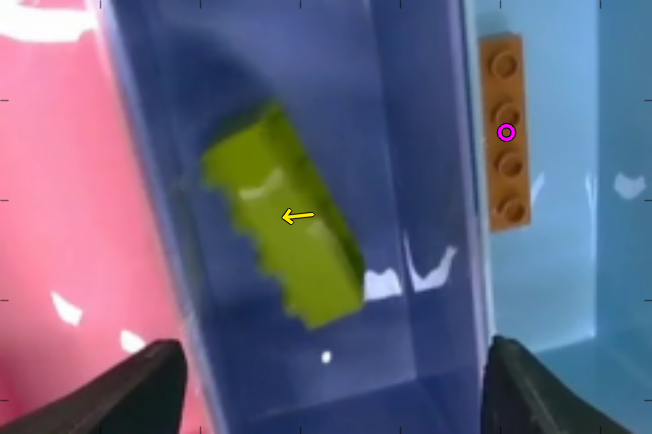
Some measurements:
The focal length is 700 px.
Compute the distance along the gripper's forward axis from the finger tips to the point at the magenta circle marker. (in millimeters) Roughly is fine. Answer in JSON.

{"estimate_mm": 95}

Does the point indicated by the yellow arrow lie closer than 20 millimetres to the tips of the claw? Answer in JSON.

{"estimate": false}

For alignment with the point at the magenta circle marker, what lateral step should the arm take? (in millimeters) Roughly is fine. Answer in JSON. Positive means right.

{"right_mm": 61}

